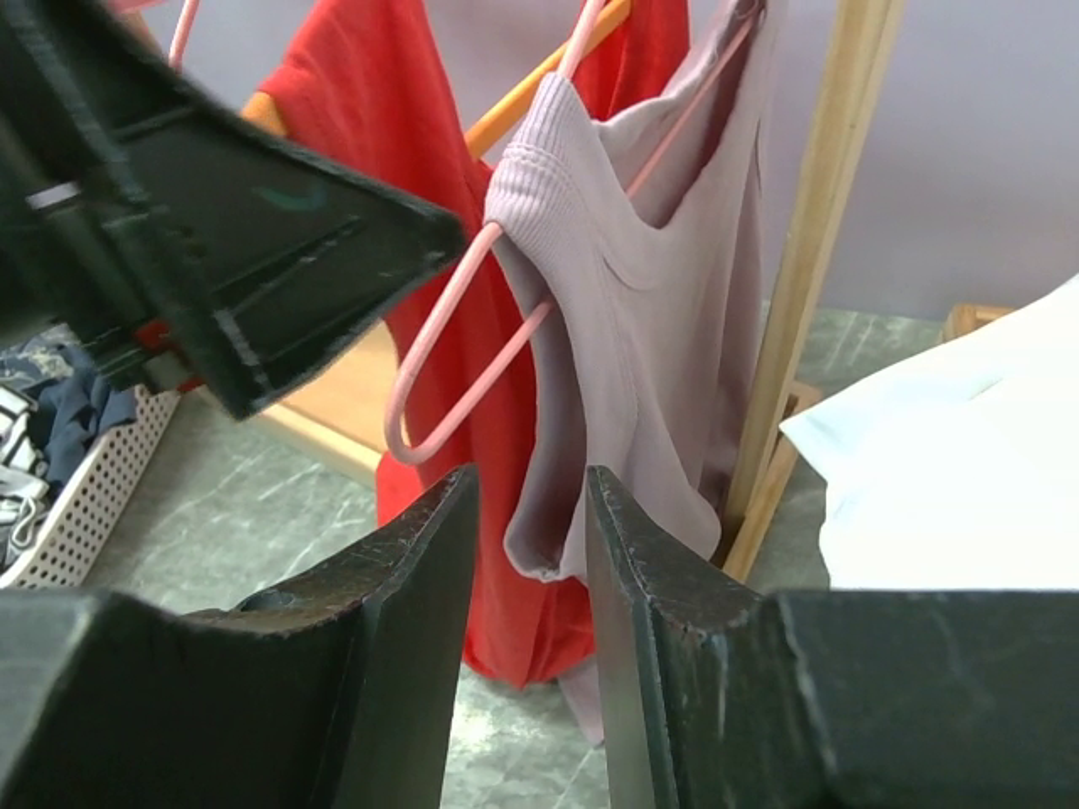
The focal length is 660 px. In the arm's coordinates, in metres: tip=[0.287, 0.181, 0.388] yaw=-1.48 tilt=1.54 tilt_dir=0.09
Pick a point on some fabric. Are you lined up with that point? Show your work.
Fabric: pixel (941, 454)
Where the gripper would land if it went straight down: (617, 774)
Error right in the image ≈ 0.108 m
Error up in the image ≈ 0.022 m
Image right, in the arm's axes = (cos(yaw), sin(yaw)) = (cos(-1.48), sin(-1.48)) = (0.091, -0.996)
Image up, in the arm's axes = (-sin(yaw), cos(yaw)) = (0.996, 0.091)
Move = error right · image right + error up · image up = 0.108 · (0.091, -0.996) + 0.022 · (0.996, 0.091) = (0.032, -0.106) m
Target = tip + move = (0.287, 0.181) + (0.032, -0.106) = (0.319, 0.075) m
Length of the move = √(0.032² + (-0.106)²) = 0.111 m
Lined up (within 0.02 m)? 0.111 ≥ 0.02, so no
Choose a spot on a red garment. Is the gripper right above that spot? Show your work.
Red garment: pixel (361, 93)
Where the gripper would land if it went straight down: (617, 774)
Error right in the image ≈ -0.046 m
Error up in the image ≈ 0.112 m
Image right, in the arm's axes = (cos(yaw), sin(yaw)) = (cos(-1.48), sin(-1.48)) = (0.091, -0.996)
Image up, in the arm's axes = (-sin(yaw), cos(yaw)) = (0.996, 0.091)
Move = error right · image right + error up · image up = -0.046 · (0.091, -0.996) + 0.112 · (0.996, 0.091) = (0.107, 0.056) m
Target = tip + move = (0.287, 0.181) + (0.107, 0.056) = (0.394, 0.237) m
Length of the move = √(0.107² + 0.056²) = 0.121 m
Lined up (within 0.02 m)? 0.121 ≥ 0.02, so no
